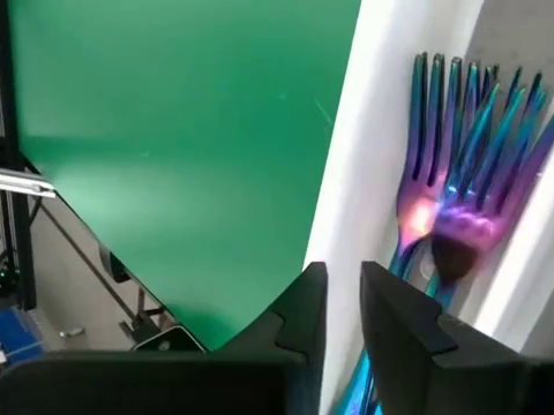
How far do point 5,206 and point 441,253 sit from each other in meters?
0.659

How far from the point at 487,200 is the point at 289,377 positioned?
0.369ft

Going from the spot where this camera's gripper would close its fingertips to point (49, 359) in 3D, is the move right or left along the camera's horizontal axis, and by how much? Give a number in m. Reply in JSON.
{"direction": "left", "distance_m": 0.041}

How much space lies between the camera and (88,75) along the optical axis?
0.354 m

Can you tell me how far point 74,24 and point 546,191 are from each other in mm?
397

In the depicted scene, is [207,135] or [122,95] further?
[122,95]

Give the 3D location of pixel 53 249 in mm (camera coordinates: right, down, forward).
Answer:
(-1972, 375, 3461)

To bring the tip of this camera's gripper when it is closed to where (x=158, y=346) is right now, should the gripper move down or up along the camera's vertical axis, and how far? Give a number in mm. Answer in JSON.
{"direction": "down", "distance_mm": 88}

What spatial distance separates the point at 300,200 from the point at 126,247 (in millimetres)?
226

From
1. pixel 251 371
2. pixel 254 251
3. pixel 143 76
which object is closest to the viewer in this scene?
pixel 251 371

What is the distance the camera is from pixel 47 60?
41.3 cm

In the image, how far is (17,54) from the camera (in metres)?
0.474

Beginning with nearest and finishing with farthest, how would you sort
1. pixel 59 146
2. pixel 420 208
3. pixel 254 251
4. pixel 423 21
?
pixel 423 21 → pixel 420 208 → pixel 254 251 → pixel 59 146

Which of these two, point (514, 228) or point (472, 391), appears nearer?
point (472, 391)

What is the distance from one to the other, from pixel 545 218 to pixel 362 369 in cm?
10.3

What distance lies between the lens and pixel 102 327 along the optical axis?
9.936 ft

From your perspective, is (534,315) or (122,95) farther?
(122,95)

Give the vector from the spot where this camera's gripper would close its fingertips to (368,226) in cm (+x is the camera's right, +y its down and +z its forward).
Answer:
(1.5, -1.2, 3.1)

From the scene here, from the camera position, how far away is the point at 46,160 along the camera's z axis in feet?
1.558

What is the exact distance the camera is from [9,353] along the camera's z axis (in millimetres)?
3145

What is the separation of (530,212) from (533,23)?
60 millimetres

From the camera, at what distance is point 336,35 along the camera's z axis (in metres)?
0.171

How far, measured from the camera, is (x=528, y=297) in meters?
0.125

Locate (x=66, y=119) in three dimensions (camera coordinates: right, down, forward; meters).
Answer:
(-0.220, -0.093, 0.409)

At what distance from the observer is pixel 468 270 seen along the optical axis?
133 millimetres

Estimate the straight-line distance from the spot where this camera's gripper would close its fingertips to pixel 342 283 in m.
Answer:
0.037

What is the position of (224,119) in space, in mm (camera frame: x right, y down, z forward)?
(-32, -55, 236)
